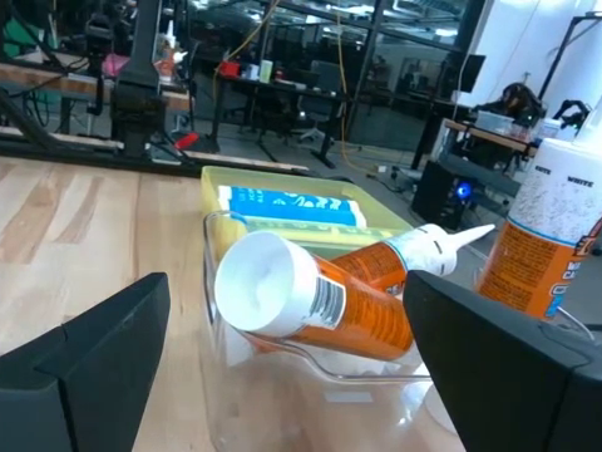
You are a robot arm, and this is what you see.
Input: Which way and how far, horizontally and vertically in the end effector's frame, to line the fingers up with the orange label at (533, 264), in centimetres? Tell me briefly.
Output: Go 16.0 centimetres to the right and 5.7 centimetres down.
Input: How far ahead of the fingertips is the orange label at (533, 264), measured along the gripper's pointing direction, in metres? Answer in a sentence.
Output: The approach-axis offset between the TCP and the orange label at (533, 264) is 0.128 metres.
